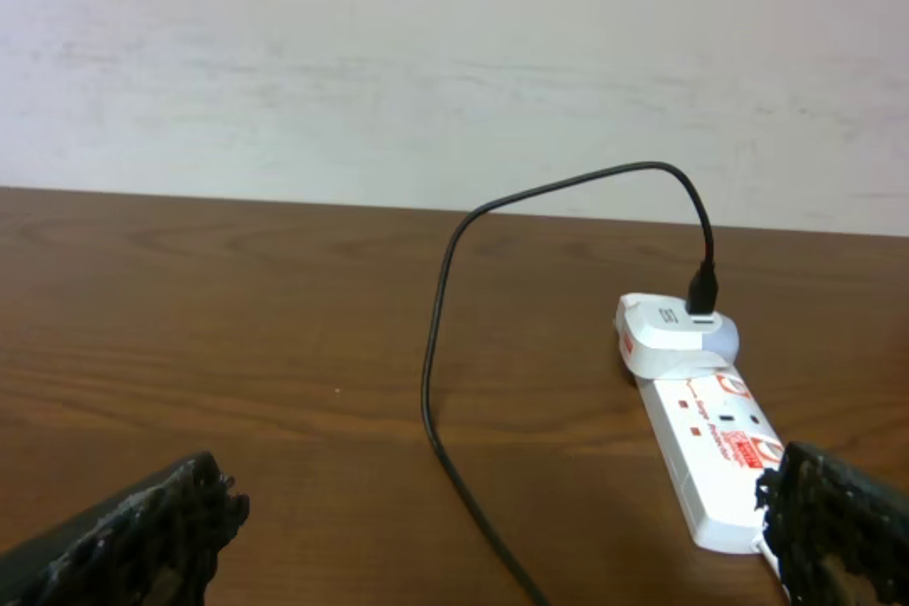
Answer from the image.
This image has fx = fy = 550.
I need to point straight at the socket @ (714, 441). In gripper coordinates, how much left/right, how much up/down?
4.8in to the right / 4.8in down.
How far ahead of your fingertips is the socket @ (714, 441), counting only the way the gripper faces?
Approx. 6.5in.
